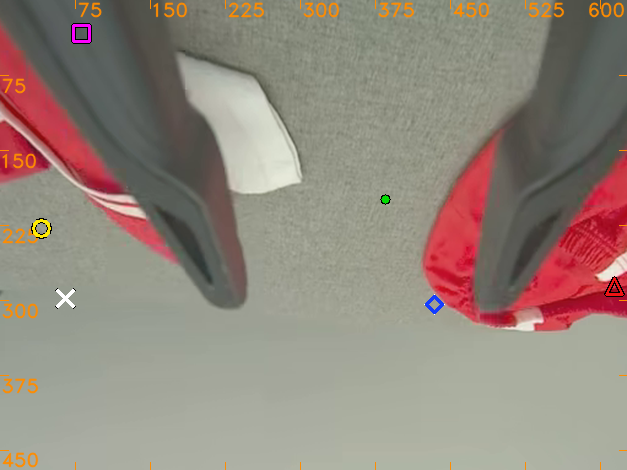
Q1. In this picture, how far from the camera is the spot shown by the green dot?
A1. Somewhere near 33 cm.

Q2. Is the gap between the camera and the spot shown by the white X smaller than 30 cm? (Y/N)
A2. N

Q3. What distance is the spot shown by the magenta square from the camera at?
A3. Around 6 cm.

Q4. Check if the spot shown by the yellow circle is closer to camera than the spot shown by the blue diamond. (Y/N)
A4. Y

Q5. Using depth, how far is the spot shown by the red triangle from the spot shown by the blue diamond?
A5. Roughly 12 cm.

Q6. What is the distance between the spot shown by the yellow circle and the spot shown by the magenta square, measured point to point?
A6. Estimated: 33 cm.

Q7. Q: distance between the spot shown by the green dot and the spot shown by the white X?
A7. I get 54 cm.

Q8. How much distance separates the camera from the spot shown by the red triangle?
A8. Maybe 40 cm.

